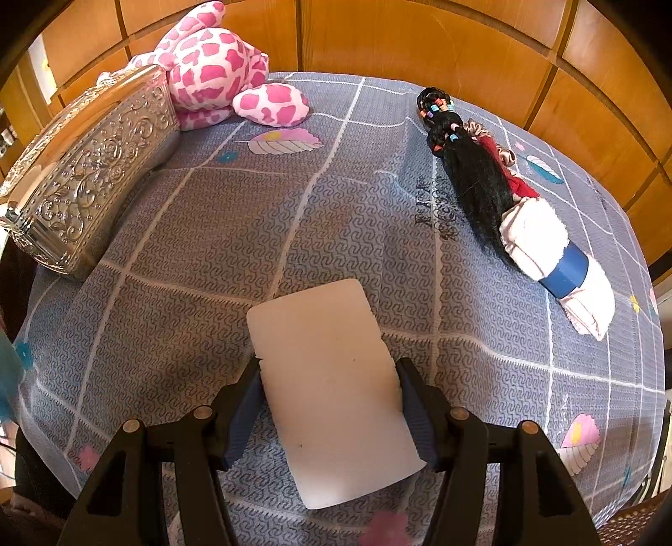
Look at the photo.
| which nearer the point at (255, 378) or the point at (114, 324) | the point at (255, 378) |
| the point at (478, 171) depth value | 0.150 meters |
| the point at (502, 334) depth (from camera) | 0.130 meters |
